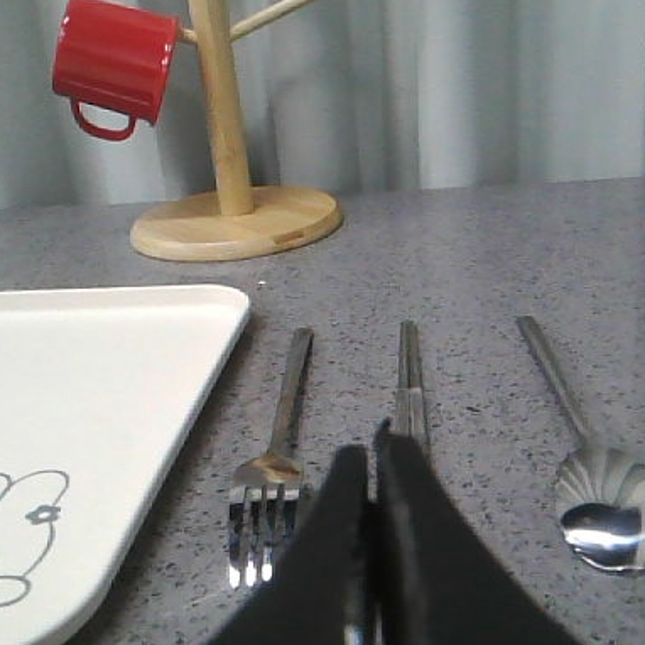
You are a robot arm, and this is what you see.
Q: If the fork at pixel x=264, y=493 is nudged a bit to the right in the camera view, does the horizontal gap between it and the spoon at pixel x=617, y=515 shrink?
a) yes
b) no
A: a
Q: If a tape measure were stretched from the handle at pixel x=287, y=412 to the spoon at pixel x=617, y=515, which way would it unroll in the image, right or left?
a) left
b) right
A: b
